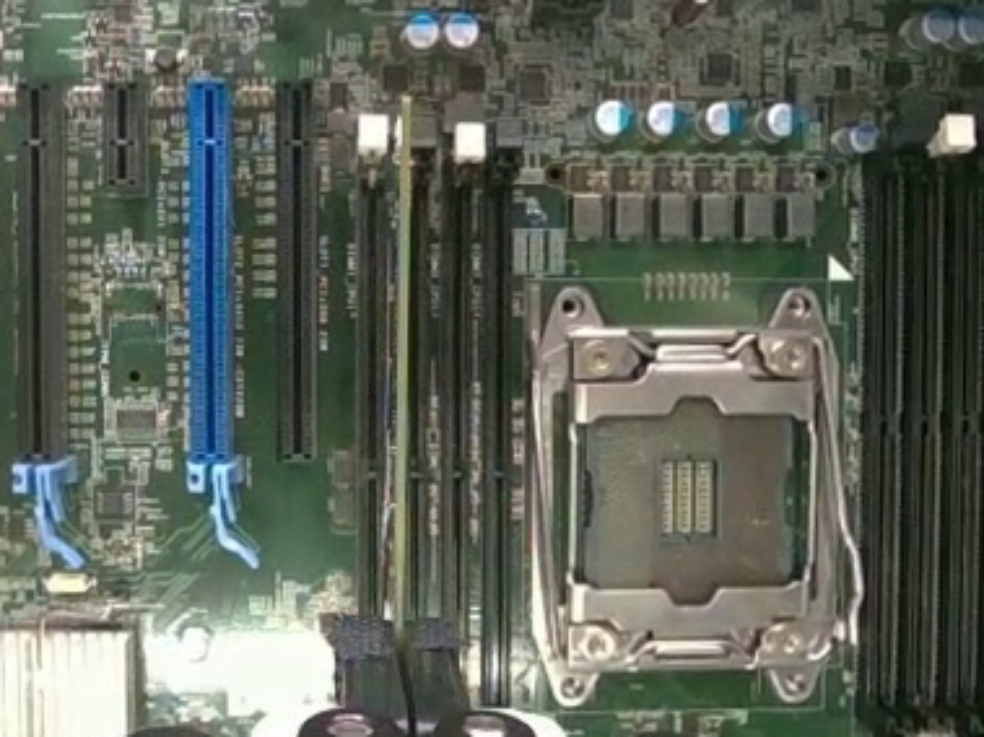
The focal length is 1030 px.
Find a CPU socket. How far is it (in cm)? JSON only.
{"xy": [694, 546], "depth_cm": 25.0}
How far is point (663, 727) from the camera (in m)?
0.254
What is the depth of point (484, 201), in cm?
24.8
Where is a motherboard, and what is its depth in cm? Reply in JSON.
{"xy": [247, 291], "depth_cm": 25.0}
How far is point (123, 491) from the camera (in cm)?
25.1
